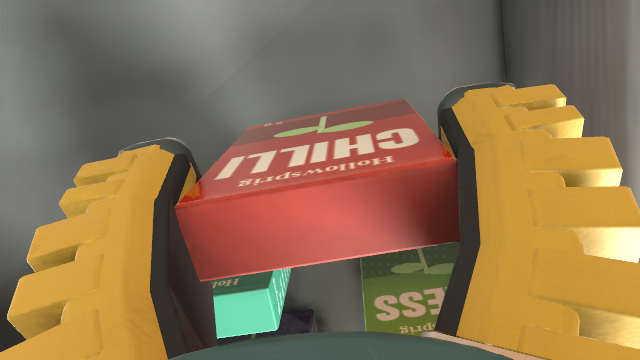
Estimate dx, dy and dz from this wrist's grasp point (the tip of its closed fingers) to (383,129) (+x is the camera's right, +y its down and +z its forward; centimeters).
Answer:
(1.7, -1.6, 1.6)

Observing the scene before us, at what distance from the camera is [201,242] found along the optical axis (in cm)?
10.4

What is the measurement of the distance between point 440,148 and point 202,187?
5.3 centimetres

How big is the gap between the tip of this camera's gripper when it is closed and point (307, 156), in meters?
0.009

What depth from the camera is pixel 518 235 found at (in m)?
0.073

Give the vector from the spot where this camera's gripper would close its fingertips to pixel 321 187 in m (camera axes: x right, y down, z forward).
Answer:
(0.000, -0.001, -0.019)

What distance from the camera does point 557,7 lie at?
167 mm

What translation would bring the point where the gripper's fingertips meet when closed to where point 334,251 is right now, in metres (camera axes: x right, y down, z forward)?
(0.003, 0.013, -0.015)

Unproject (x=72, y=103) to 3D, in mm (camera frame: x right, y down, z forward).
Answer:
(-122, -38, 245)

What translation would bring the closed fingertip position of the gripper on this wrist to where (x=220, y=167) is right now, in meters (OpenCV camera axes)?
(-0.026, -0.005, 0.010)

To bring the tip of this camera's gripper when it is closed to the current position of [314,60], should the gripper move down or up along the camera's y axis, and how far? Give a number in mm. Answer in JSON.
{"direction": "up", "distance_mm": 58}

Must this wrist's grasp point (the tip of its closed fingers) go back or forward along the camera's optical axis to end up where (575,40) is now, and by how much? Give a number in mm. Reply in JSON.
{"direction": "forward", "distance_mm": 39}

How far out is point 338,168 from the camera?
0.347ft

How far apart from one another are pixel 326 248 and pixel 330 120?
0.224 ft

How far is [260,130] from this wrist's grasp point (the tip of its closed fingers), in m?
0.059

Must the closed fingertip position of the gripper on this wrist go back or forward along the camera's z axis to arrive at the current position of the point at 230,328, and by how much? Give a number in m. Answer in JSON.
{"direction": "forward", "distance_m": 0.062}

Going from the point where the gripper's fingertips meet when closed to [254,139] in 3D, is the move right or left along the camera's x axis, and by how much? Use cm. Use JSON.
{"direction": "left", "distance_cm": 2.1}

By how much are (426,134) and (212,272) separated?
5.9cm

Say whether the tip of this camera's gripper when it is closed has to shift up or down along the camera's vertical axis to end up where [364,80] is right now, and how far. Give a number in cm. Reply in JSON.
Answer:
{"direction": "up", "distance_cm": 4.9}

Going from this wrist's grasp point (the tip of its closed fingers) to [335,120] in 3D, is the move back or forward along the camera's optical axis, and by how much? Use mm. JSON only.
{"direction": "forward", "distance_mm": 43}
